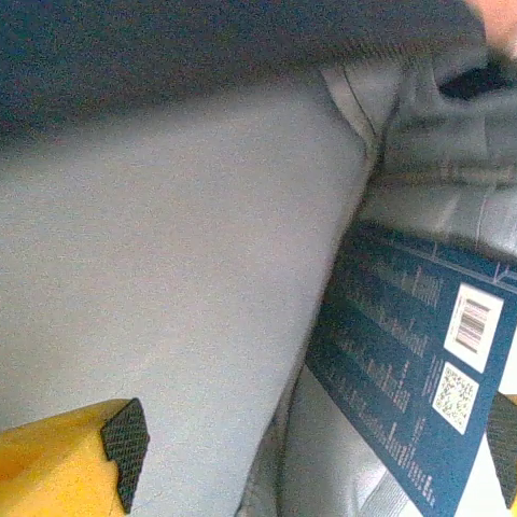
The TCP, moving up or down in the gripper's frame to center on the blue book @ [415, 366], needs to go 8 cm down.
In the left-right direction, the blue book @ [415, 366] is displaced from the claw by 6 cm to the right.
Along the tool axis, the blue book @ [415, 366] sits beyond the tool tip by 11 cm.
